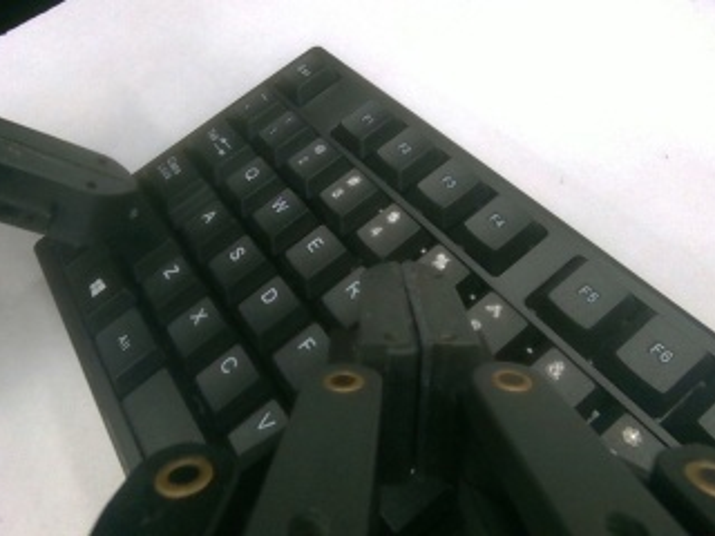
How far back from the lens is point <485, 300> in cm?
Roughly 11.7 cm
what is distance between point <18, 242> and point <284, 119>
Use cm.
Roughly 11.9 cm
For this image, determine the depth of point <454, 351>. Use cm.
Roughly 7.5 cm
